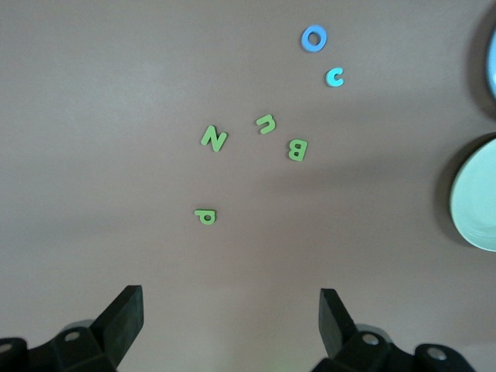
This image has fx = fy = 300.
Query: so is the blocky green letter located at (211, 135) left of the tool tip or what
Yes or no?
Result: Yes
Query: If we only count the gripper's forward direction, how far is the blocky green letter located at (211, 135) from the fingertips (inches)?
Result: 11.5 inches
